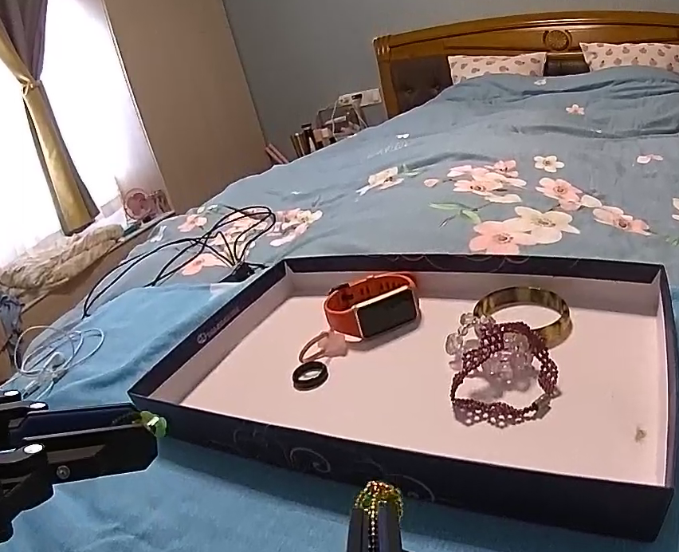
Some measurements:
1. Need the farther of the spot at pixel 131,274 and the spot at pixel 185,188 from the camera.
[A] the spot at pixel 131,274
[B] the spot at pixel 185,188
[B]
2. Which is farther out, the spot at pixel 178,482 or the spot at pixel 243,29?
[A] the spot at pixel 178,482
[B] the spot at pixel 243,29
[B]
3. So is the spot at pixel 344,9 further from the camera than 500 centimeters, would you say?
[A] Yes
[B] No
[B]
